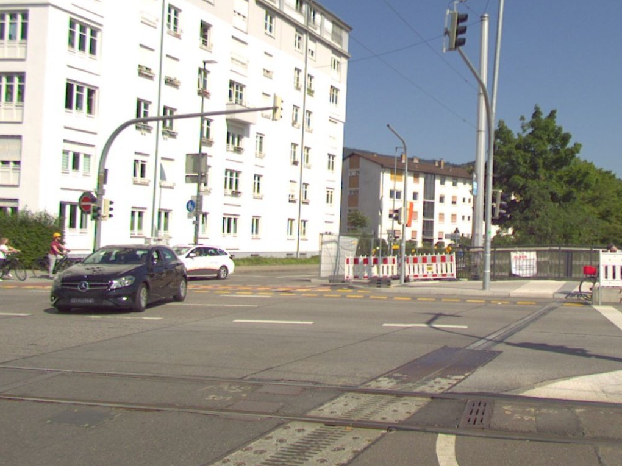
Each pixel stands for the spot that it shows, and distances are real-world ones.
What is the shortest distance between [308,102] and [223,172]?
11857mm

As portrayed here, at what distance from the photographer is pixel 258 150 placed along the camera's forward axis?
1680 inches

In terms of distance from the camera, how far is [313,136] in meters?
48.6

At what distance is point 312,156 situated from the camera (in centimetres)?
4875

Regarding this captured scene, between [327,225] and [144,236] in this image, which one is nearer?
[144,236]

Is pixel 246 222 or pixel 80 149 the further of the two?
pixel 246 222

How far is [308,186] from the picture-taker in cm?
4843

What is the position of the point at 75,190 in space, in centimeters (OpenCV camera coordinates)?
(-1114, -199, 3049)

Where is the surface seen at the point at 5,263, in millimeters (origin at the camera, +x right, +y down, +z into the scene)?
(-11201, 1081, 24024)

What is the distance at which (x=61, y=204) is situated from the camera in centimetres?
2965

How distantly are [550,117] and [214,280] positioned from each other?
2507cm

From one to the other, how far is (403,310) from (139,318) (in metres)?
6.24

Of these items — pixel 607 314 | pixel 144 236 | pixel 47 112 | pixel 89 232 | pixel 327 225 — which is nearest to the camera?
pixel 607 314

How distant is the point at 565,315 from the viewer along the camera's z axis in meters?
14.3

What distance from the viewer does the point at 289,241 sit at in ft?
153

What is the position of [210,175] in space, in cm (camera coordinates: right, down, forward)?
(-607, -347, 3836)

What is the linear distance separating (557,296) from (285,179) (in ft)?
95.9

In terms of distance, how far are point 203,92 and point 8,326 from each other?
28.1 meters

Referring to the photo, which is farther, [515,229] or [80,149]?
[515,229]

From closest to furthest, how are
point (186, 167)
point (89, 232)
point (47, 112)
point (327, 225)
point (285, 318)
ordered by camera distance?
point (285, 318)
point (47, 112)
point (89, 232)
point (186, 167)
point (327, 225)

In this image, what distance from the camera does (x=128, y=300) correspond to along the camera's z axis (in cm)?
1319

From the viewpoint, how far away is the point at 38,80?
94.4ft

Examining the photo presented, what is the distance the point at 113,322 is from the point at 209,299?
621cm
